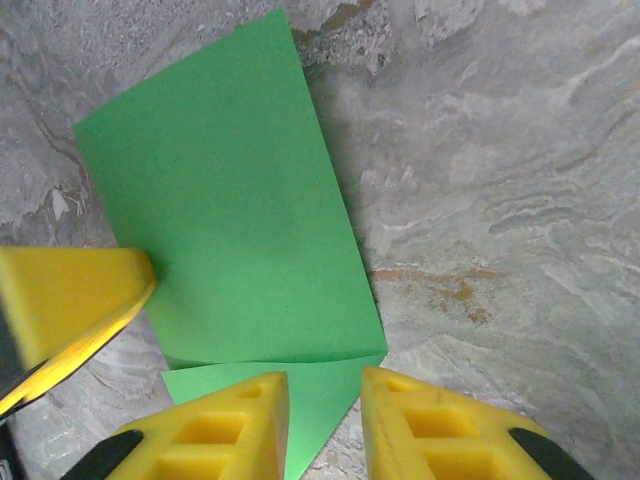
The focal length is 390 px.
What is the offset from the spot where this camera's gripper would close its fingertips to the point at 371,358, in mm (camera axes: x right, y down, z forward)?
(14, 0, 25)

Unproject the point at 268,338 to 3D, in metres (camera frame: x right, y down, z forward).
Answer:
(-0.018, 0.033, 0.131)

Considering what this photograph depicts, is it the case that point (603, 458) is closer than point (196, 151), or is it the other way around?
point (603, 458)

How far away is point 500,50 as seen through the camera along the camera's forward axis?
0.281 feet

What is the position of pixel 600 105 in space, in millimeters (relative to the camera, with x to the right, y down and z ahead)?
(56, -27, 77)

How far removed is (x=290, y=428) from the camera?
14.0 cm

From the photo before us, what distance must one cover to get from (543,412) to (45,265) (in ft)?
0.453

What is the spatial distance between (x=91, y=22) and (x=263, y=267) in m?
0.153

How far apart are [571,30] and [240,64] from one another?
0.081m

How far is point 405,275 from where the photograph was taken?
0.109 m

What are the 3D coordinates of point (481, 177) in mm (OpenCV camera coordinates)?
(38, -15, 93)

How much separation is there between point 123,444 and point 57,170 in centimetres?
22.4

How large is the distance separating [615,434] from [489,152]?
0.225 ft

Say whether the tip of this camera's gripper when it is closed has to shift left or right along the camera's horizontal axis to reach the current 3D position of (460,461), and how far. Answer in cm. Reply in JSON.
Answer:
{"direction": "right", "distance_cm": 2.0}

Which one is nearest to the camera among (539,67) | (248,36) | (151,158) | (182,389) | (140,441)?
(140,441)

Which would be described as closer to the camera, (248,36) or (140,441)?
(140,441)

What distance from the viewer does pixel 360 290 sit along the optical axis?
11.5 cm

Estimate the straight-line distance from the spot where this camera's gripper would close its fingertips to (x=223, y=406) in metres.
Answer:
0.029

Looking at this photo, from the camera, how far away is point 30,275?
0.352ft

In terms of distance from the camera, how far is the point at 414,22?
9.6 cm

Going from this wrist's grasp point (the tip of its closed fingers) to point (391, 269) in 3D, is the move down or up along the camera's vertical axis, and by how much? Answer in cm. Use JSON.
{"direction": "up", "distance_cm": 2.7}

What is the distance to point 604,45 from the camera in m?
0.075

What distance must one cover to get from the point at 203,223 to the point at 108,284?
3.5 centimetres

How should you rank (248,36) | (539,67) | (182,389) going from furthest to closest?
(182,389)
(248,36)
(539,67)

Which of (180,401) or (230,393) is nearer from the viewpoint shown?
(230,393)

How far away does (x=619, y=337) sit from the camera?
3.23 inches

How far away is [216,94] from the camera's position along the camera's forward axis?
4.57 inches
